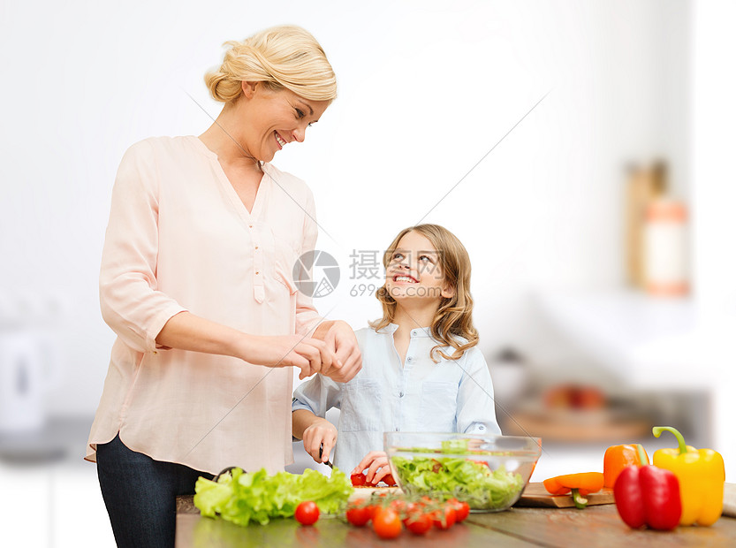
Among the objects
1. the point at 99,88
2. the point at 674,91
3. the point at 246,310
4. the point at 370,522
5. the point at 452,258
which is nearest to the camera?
the point at 370,522

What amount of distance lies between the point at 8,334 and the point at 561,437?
1.53 metres

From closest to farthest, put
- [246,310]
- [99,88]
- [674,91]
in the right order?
[246,310], [99,88], [674,91]

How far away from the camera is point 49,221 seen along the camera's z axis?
1.94m

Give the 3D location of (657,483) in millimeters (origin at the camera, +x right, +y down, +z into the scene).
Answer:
(324, 233, 876)

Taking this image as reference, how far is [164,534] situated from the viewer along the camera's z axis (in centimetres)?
116

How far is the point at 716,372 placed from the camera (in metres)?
2.36

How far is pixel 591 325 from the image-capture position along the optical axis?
232cm

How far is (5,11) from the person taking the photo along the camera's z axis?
1966 millimetres

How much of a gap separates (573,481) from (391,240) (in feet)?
3.40

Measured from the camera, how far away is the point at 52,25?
1989 millimetres

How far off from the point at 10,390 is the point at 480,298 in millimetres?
1255

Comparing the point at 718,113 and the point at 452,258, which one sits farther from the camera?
the point at 718,113

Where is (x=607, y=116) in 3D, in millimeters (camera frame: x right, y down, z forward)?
(710, -468, 2328)

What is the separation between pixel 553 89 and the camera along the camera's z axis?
7.51 ft

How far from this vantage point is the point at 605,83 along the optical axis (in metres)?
2.32

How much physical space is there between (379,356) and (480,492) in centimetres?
67

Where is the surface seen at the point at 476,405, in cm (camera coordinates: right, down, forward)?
(21, 25, 152)

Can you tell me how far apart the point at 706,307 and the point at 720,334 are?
0.09 meters

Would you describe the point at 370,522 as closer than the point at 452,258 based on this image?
Yes

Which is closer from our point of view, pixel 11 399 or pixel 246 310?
pixel 246 310

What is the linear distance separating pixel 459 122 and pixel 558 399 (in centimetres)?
86

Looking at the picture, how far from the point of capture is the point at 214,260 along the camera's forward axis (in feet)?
3.95
